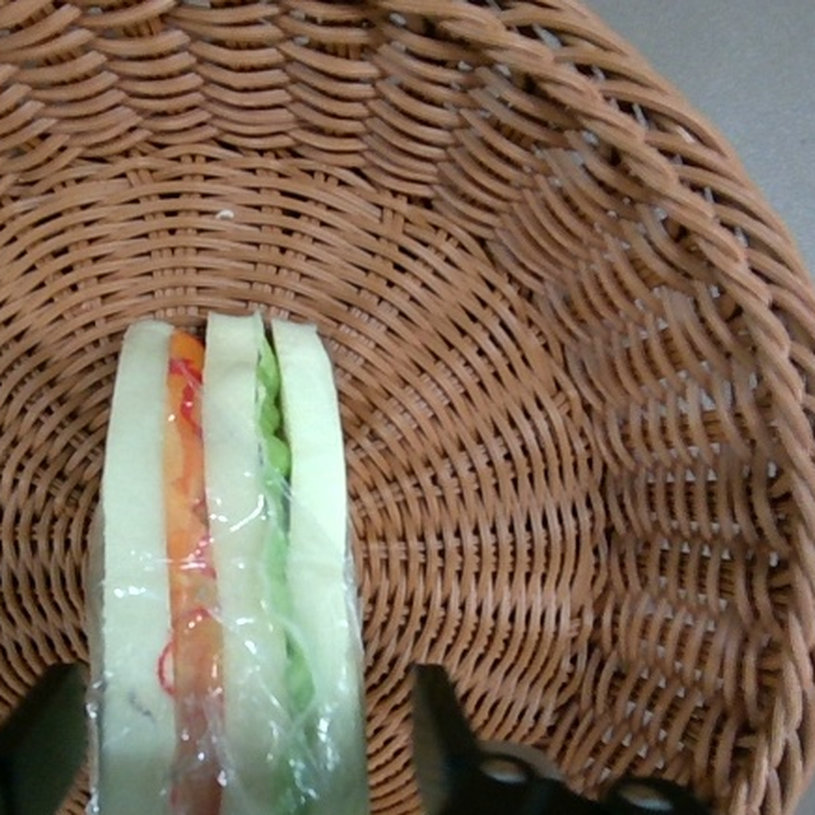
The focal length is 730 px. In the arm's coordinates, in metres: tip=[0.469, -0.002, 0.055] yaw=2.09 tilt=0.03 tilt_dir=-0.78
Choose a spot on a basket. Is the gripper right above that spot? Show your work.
Basket: pixel (599, 376)
Spot straight below the gripper: (252, 690)
Gap right in the picture ≈ 0.087 m
Gap up in the picture ≈ 0.068 m
Picture right, in the arm's axes = (cos(yaw), sin(yaw)) = (cos(2.09), sin(2.09)) = (-0.496, 0.868)
Picture up, in the arm's axes = (-sin(yaw), cos(yaw)) = (-0.868, -0.496)
Move = gap right · picture right + gap up · picture up = 0.087 · (-0.496, 0.868) + 0.068 · (-0.868, -0.496) = (-0.102, 0.042) m
Target = tip + move = (0.469, -0.002) + (-0.102, 0.042) = (0.367, 0.040) m
Length of the move = √((-0.102)² + 0.042²) = 0.110 m
Lined up (within 0.02 m)? 0.110 ≥ 0.02, so no
